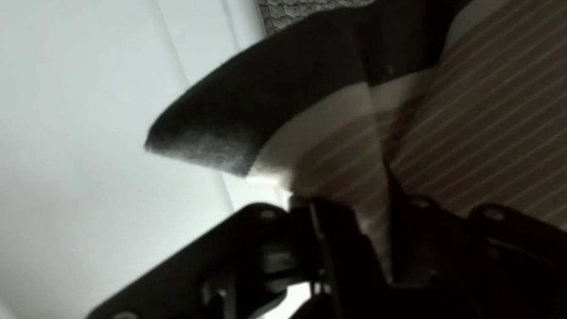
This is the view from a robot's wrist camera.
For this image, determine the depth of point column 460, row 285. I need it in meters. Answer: 0.090m
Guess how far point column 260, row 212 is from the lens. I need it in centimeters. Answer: 12.2cm
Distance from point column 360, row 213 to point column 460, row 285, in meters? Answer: 0.045m
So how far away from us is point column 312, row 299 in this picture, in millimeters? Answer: 97mm
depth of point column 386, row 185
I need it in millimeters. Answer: 141mm
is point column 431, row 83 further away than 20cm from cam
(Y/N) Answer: N
